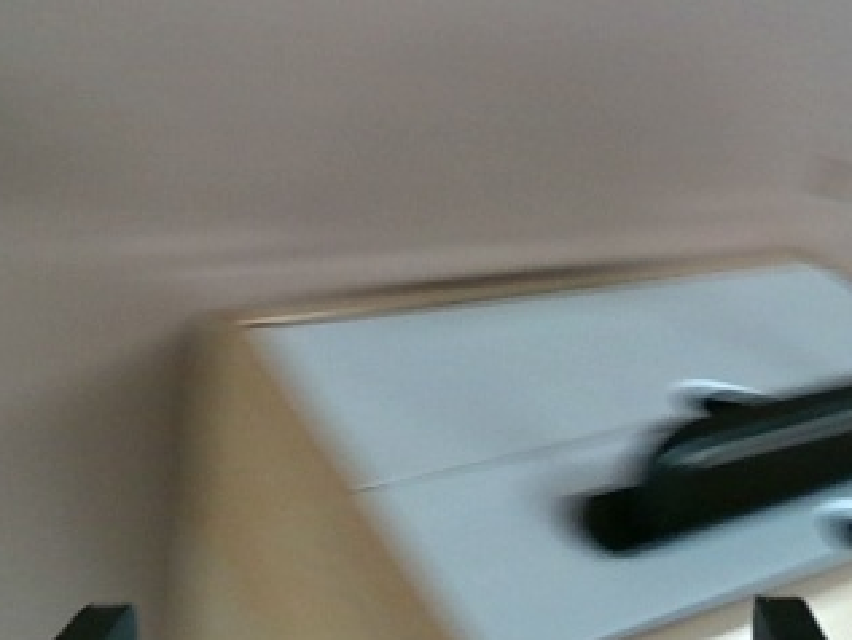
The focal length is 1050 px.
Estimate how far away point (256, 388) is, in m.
0.375
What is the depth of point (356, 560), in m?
0.302
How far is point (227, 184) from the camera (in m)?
0.379
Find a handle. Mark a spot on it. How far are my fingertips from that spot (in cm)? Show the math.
Where the fingertips would meet: pixel (450, 620), depth ≈ 16.4 cm
Handle: pixel (775, 458), depth ≈ 35.5 cm
Ahead = object depth − fingertip depth = 35.5 − 16.4 = 19.1 cm
Right of the fingertips ≈ 9.9 cm
Down from the fingertips ≈ 1.7 cm
Distance = √(ahead² + right² + down²) = √(19.1² + 9.9² + 1.7²) = 21.6 cm
